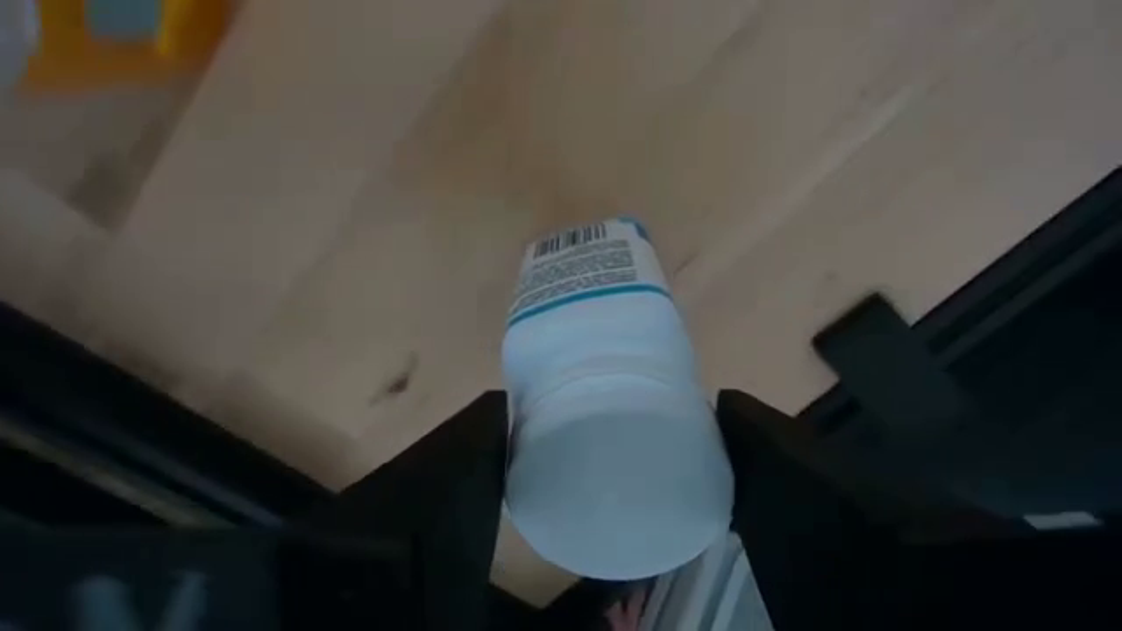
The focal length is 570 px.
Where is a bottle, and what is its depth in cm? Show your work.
Location: (621, 470)
Endpoints: (512, 435), (694, 374)
Apparent size = sqrt((694 - 512)^2 + (435 - 374)^2) = 192 px
Actual size: about 3.2 cm
Distance from the camera = focal length * actual size / apparent size = 570 * 3.2 / 192 = 9.5 cm
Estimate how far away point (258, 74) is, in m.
0.15
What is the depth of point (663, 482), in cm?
8.7
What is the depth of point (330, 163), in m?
0.17
